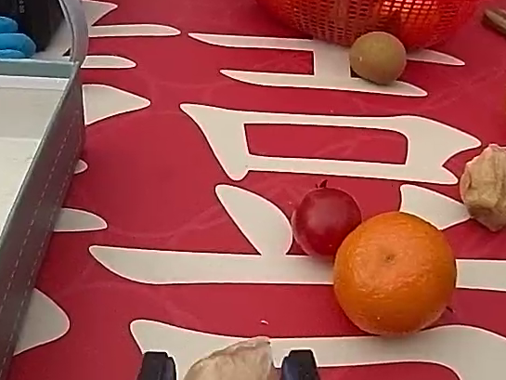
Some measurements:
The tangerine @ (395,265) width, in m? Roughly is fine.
0.03 meters
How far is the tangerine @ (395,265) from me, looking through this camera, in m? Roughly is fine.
0.15 meters
